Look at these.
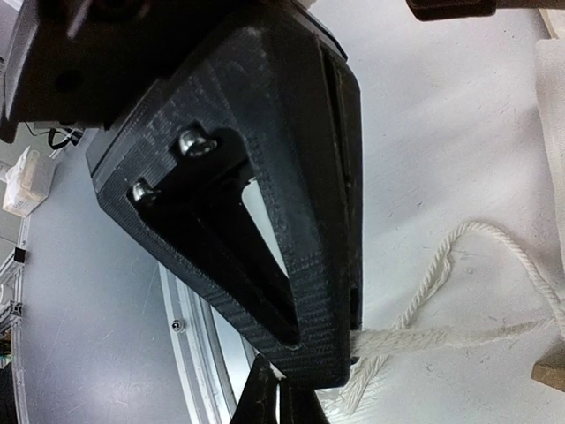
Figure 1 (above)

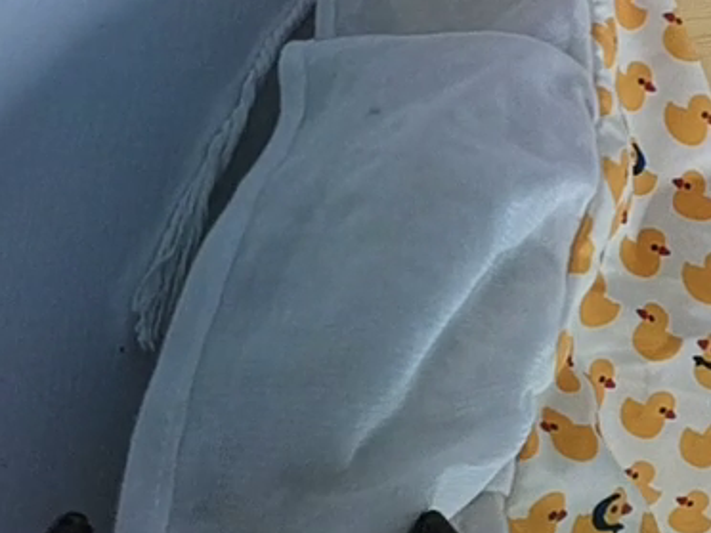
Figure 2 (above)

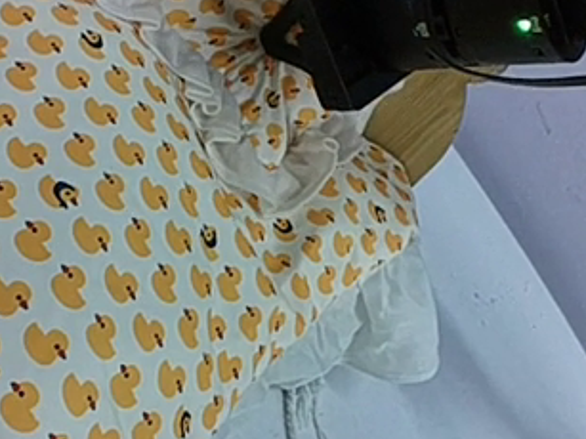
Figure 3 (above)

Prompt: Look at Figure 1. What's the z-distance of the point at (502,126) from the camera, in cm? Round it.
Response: 19 cm

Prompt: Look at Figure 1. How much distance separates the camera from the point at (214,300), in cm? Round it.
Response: 7 cm

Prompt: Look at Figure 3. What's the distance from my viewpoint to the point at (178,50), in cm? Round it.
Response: 33 cm

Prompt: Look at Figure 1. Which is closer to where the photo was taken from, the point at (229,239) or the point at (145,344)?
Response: The point at (229,239)

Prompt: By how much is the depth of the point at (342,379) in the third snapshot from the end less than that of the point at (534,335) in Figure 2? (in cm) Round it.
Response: 5 cm

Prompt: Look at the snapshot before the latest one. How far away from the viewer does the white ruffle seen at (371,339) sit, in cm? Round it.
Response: 10 cm

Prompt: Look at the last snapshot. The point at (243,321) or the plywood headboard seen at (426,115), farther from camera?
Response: The plywood headboard seen at (426,115)

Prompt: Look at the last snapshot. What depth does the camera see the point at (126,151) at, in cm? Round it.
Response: 27 cm

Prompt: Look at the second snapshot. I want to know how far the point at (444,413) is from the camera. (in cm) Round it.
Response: 10 cm

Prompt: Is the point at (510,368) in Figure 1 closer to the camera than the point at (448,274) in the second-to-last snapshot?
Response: No

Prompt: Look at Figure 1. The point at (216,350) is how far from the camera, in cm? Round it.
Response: 22 cm

